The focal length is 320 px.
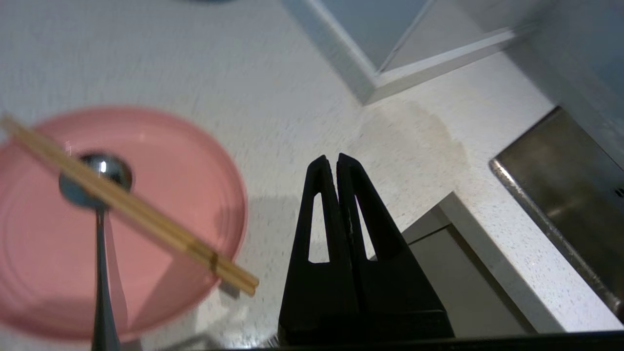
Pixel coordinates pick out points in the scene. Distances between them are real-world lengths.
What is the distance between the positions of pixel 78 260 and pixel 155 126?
5.56 inches

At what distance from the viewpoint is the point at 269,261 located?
1.034ft

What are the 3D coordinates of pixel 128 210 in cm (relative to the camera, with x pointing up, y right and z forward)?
(-2.5, -14.5, 25.3)

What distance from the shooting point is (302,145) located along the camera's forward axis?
0.399 metres

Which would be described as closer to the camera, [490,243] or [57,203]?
[57,203]

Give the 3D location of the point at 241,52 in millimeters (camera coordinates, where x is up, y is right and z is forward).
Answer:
(177, -95, 439)

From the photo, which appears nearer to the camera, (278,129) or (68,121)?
(68,121)

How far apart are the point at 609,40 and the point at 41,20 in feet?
3.512

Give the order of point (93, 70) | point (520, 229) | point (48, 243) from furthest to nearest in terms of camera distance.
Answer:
point (520, 229)
point (93, 70)
point (48, 243)

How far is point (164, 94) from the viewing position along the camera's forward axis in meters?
0.360

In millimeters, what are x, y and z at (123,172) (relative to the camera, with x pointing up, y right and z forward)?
(6, -168, 285)

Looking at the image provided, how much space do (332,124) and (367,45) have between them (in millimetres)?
116

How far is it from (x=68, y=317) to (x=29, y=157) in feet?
0.479

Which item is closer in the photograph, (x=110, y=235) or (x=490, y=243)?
(x=110, y=235)

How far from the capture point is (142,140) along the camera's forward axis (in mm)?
312

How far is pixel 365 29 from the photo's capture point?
417mm

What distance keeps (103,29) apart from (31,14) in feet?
0.215

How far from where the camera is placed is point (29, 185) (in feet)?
0.862

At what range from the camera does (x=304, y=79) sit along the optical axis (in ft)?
1.499

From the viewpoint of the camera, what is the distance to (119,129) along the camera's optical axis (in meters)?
0.306

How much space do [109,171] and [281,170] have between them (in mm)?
170

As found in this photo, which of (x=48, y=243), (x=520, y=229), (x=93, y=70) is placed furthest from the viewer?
(x=520, y=229)

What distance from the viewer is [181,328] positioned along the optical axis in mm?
262
